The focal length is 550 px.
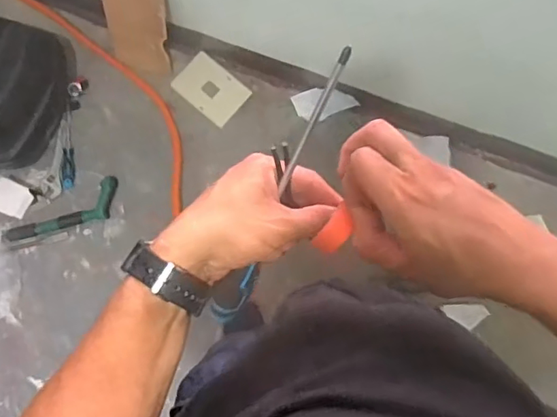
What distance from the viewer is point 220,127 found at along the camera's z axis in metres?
1.521

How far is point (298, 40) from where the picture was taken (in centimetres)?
134.6

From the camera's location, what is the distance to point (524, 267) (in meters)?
0.340

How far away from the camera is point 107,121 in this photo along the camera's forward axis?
4.940ft

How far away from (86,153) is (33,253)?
0.304 meters

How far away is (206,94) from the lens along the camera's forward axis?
60.09 inches

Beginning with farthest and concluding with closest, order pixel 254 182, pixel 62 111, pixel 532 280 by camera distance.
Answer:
pixel 62 111, pixel 254 182, pixel 532 280

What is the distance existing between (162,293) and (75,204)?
1182 millimetres

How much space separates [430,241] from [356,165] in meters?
0.069

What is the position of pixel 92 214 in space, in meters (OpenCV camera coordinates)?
(-0.509, 0.012, 1.458)

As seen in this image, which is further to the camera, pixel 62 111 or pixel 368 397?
pixel 62 111

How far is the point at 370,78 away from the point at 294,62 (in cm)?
20.4

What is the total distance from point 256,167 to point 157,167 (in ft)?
3.704

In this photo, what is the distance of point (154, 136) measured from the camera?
1.488 metres

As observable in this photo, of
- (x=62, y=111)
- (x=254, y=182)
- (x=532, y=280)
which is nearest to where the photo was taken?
(x=532, y=280)

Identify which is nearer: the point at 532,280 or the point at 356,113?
the point at 532,280

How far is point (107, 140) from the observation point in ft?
4.910

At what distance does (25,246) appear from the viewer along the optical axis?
1429mm

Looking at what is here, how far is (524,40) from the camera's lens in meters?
1.191

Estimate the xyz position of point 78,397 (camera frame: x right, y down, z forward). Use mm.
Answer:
(-131, 120, 363)

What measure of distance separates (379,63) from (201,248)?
1119 mm

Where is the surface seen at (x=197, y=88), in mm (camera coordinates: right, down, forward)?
(-236, -350, 1521)
